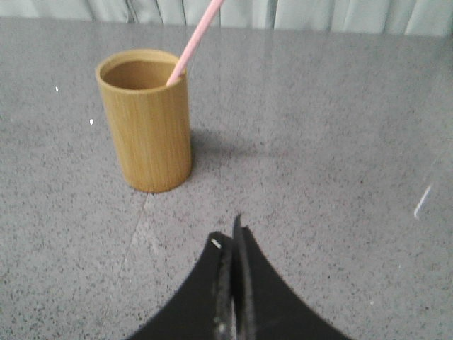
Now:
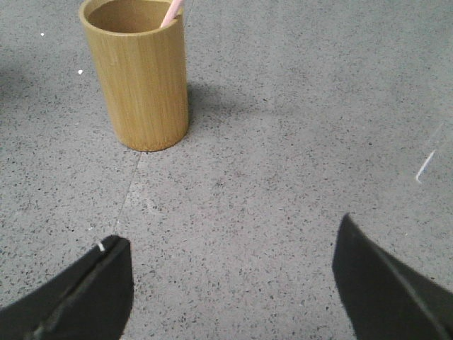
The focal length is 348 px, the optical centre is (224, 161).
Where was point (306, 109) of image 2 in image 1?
[300, 151]
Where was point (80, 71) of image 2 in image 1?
[91, 121]
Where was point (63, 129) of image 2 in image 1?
[75, 174]
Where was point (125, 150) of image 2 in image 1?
[132, 192]
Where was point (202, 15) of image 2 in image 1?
[203, 69]
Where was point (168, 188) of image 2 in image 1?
[173, 227]
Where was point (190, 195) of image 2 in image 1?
[194, 233]
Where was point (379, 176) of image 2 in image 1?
[371, 211]
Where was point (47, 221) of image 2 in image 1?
[58, 260]
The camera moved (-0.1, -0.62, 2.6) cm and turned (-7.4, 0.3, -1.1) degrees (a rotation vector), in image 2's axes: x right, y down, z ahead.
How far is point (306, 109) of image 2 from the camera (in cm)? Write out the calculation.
Same point in image 1: (300, 151)
Lens distortion: small
Corrected for the turn = (300, 151) rotated by (7.4, -0.3, 1.1) degrees = (300, 107)
Parallax in x = 300 - 306 = -6 px, too small to triangulate
Depth by eye: about 40.7 cm
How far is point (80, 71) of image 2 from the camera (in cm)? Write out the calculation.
Same point in image 1: (91, 121)
Lens distortion: small
Corrected for the turn = (91, 121) rotated by (7.4, -0.3, 1.1) degrees = (87, 72)
Parallax in x = 87 - 80 = 7 px, too small to triangulate
Depth by eye: about 44.2 cm
